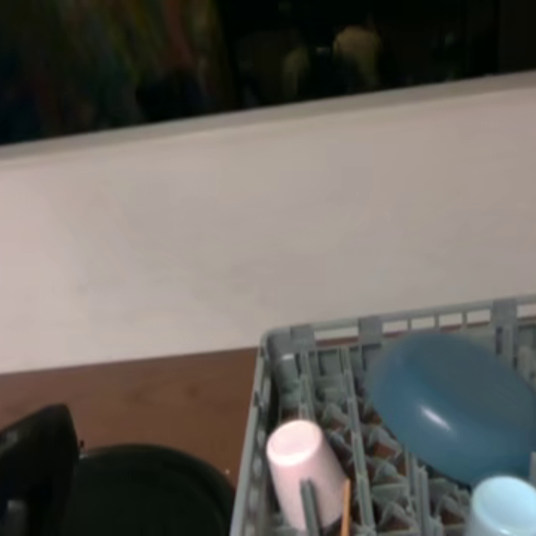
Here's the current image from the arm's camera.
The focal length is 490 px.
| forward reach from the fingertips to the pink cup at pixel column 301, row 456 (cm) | 26.4 |
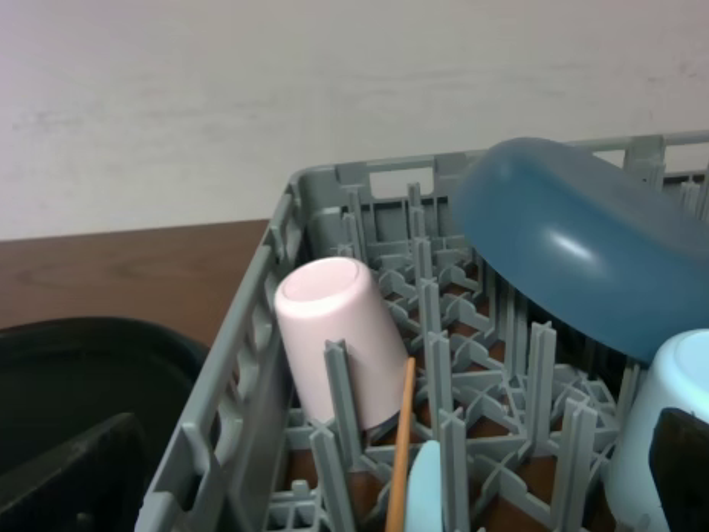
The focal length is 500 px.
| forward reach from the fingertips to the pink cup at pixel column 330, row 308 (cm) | 15.6 |
